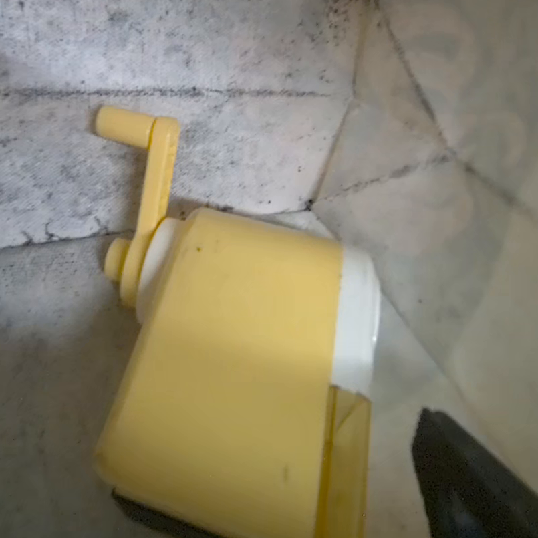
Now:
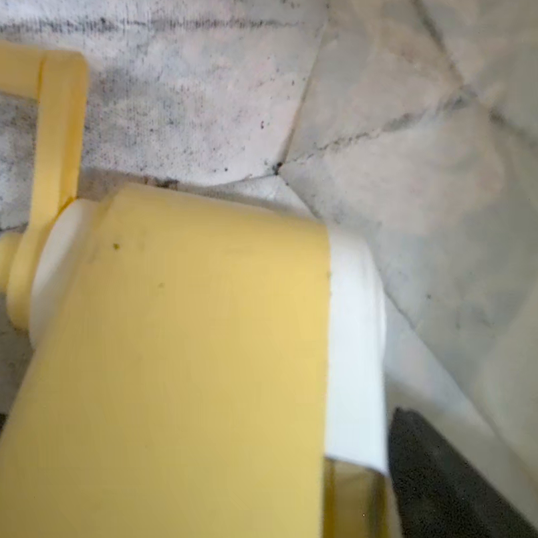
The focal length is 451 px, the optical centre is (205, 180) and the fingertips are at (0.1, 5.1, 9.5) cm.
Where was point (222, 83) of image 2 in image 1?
[271, 135]
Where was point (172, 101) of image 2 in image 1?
[234, 147]
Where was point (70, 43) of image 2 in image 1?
[170, 103]
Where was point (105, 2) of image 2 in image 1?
[197, 76]
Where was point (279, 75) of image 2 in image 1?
[314, 132]
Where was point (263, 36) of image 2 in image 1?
[304, 102]
